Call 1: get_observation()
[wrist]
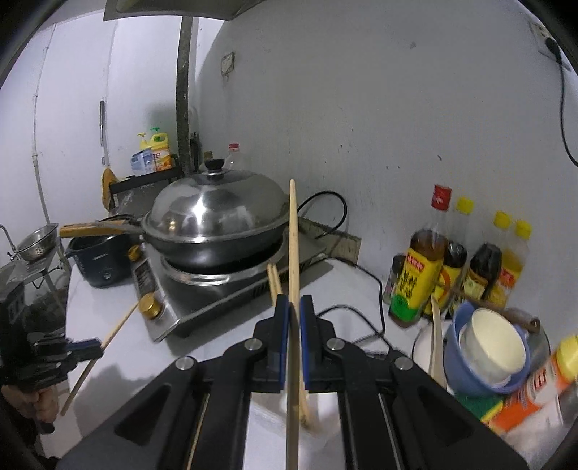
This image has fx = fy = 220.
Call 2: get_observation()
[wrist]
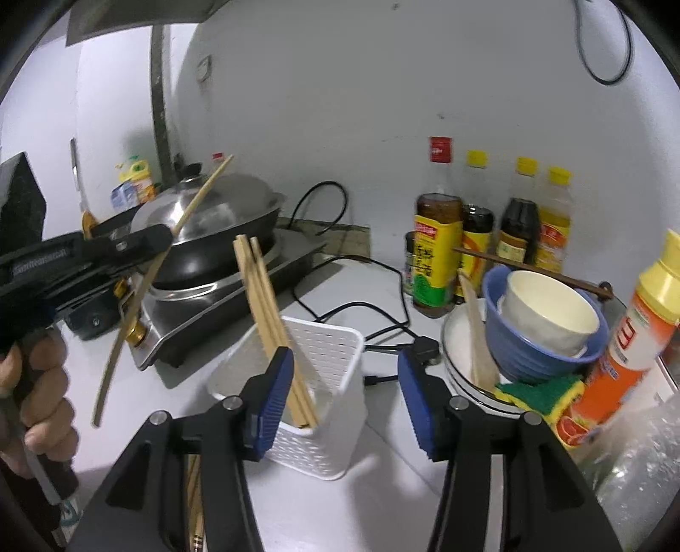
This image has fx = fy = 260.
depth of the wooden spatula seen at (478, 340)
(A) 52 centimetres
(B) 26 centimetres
B
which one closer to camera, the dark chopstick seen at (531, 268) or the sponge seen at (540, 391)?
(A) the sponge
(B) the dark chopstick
A
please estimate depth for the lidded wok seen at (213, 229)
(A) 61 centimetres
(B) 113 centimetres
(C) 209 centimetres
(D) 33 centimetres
D
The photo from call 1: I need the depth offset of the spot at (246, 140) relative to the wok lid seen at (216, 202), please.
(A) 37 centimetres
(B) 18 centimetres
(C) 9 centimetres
A
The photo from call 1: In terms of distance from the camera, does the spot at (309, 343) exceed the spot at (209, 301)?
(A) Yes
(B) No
B
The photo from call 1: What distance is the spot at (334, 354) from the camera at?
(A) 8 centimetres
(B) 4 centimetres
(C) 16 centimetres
A
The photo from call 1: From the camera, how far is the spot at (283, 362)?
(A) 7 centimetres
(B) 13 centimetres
A
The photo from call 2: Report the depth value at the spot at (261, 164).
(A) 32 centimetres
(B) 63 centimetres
B
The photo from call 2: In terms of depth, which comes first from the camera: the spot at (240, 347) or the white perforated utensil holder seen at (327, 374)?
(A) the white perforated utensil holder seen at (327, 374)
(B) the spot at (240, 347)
B
